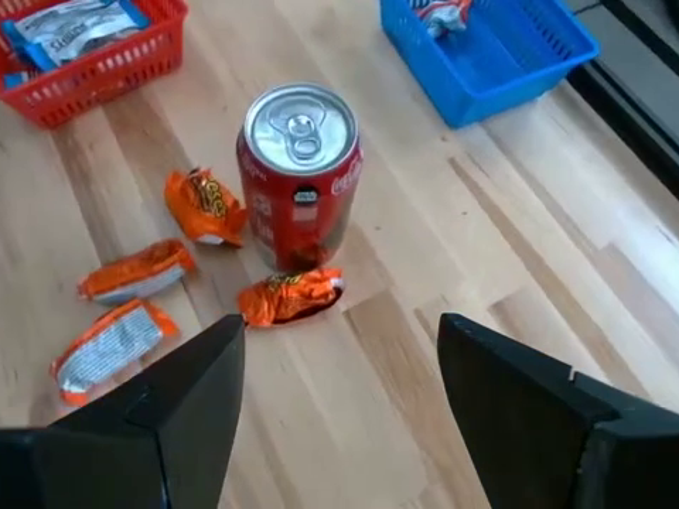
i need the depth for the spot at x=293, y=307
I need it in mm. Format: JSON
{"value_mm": 295}

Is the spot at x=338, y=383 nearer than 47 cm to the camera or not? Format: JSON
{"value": true}

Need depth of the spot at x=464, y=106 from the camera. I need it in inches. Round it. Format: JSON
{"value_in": 14}

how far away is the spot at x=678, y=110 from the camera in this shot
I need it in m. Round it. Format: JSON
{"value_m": 1.56}

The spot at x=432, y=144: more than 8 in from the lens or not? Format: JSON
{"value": true}

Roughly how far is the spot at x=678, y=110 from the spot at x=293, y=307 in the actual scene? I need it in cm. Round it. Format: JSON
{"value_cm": 176}

